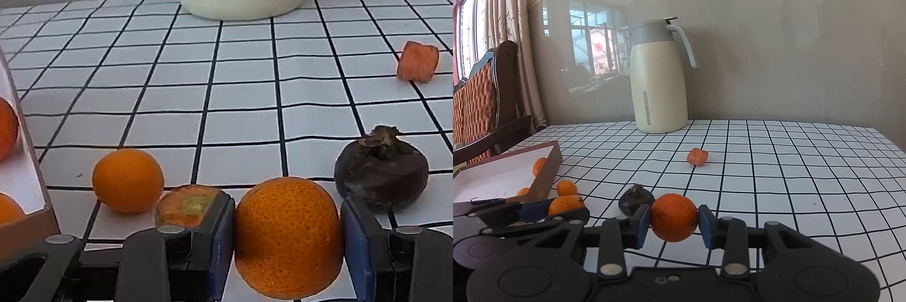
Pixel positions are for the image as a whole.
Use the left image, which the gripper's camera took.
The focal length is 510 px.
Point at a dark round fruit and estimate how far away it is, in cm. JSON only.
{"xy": [382, 171], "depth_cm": 21.7}
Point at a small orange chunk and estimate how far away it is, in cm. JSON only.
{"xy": [417, 62], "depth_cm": 33.5}
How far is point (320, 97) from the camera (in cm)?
33.2
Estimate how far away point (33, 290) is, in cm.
7.2
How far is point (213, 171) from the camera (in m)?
0.260
